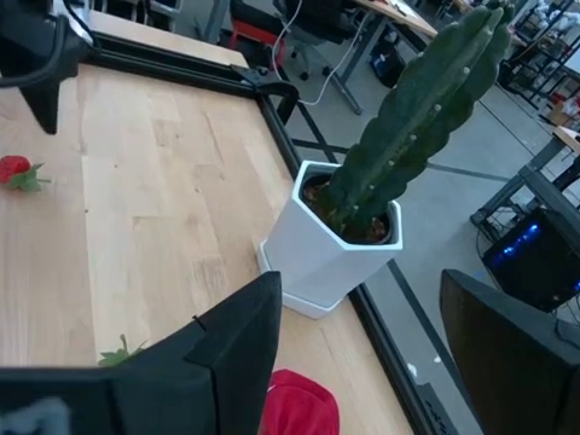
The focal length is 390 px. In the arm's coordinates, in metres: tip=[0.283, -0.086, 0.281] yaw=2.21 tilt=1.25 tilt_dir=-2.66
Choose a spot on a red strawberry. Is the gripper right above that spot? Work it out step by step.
Red strawberry: pixel (11, 172)
Where the gripper would land: below the picture
Error right in the picture ≈ -0.230 m
Error up in the picture ≈ 0.251 m
Picture right, in the arm's axes = (cos(yaw), sin(yaw)) = (cos(2.21), sin(2.21)) = (-0.597, 0.803)
Picture up, in the arm's axes = (-sin(yaw), cos(yaw)) = (-0.803, -0.597)
Move = error right * picture right + error up * picture up = -0.230 * (-0.597, 0.803) + 0.251 * (-0.803, -0.597) = (-0.064, -0.335) m
Target = tip + move = (0.283, -0.086) + (-0.064, -0.335) = (0.219, -0.421) m
Length of the move = sqrt((-0.064)^2 + (-0.335)^2) = 0.341 m
Lined up (within 0.02 m)? 0.341 >= 0.02, so no
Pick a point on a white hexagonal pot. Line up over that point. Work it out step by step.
White hexagonal pot: pixel (338, 247)
Where the gripper would land: below the picture
Error right in the picture ≈ 0.084 m
Error up in the picture ≈ 0.195 m
Picture right, in the arm's axes = (cos(yaw), sin(yaw)) = (cos(2.21), sin(2.21)) = (-0.597, 0.803)
Picture up, in the arm's axes = (-sin(yaw), cos(yaw)) = (-0.803, -0.597)
Move = error right * picture right + error up * picture up = 0.084 * (-0.597, 0.803) + 0.195 * (-0.803, -0.597) = (-0.207, -0.049) m
Target = tip + move = (0.283, -0.086) + (-0.207, -0.049) = (0.076, -0.135) m
Length of the move = sqrt((-0.207)^2 + (-0.049)^2) = 0.213 m
Lined up before the move (within 0.02 m)? 0.213 >= 0.02, so no
